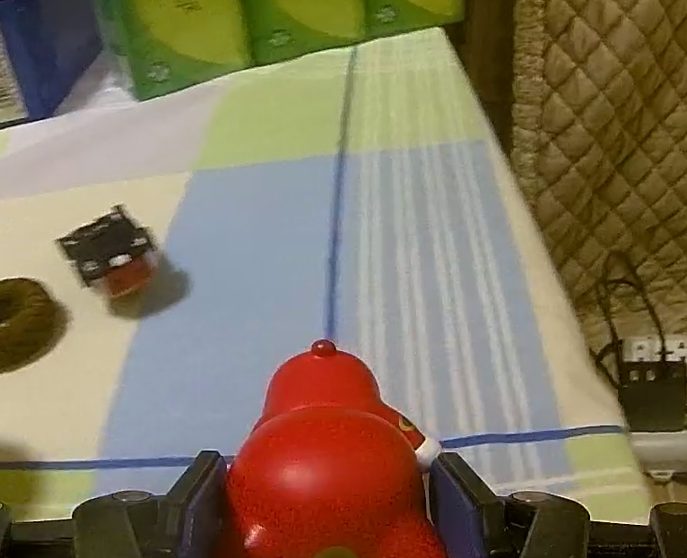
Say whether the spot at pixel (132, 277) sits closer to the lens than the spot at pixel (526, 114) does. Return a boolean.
true
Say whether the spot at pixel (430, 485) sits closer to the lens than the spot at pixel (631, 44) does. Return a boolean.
true
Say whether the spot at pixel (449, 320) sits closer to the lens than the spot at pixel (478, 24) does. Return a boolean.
true
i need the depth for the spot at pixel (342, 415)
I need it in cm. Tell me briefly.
Depth: 13.0 centimeters.
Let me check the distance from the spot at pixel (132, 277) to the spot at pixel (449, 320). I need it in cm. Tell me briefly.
roughly 11.9 centimeters
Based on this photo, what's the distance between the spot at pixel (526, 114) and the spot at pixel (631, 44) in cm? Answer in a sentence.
That's roughly 10.9 centimeters.
